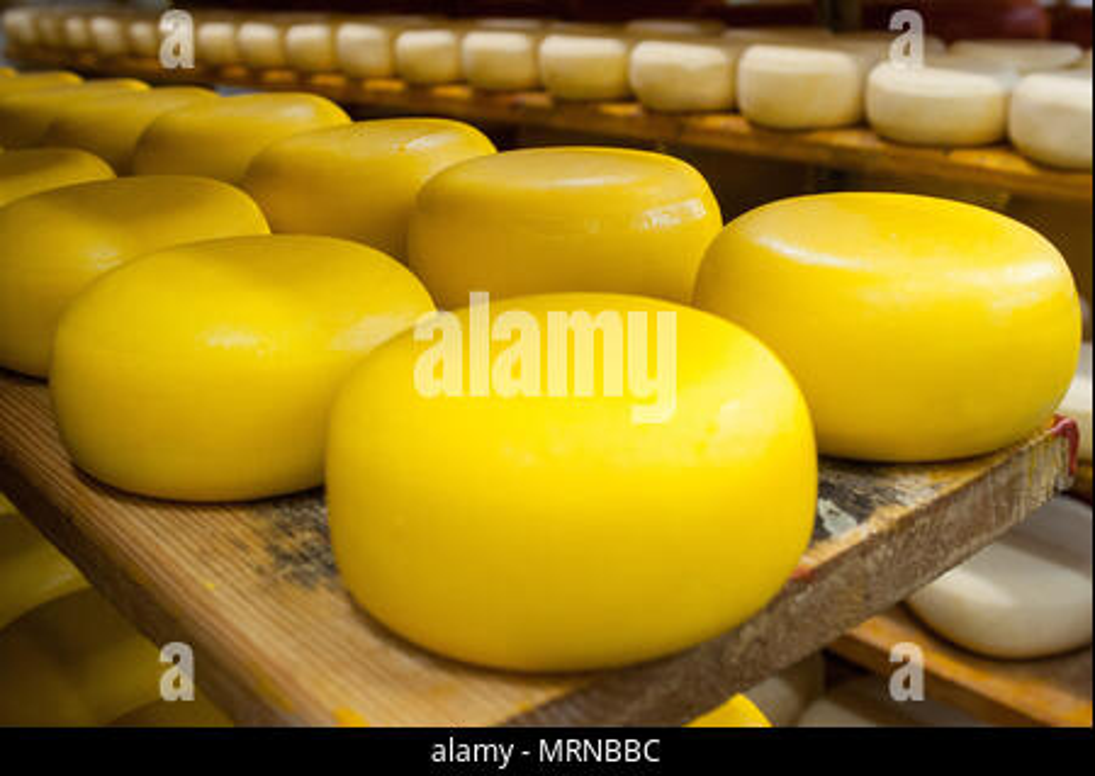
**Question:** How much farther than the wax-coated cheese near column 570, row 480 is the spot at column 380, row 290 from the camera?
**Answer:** 22.4 centimetres

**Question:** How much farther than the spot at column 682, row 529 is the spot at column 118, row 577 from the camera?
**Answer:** 12.8 centimetres

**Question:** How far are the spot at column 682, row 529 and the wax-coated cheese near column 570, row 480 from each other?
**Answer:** 6.3 centimetres

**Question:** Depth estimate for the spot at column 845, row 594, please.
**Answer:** 94.5 centimetres

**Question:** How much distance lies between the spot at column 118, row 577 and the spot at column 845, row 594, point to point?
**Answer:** 41.2 centimetres

